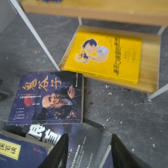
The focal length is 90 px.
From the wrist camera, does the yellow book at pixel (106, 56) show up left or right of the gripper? Right
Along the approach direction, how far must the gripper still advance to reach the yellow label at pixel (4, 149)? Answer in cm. About 7.6 cm
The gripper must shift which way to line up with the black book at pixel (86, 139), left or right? Left
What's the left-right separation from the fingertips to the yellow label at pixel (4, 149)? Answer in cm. 21.2 cm to the left
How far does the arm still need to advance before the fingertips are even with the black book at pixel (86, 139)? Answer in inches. About 3.5 in
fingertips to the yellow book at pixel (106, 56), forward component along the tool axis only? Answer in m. About 0.222 m
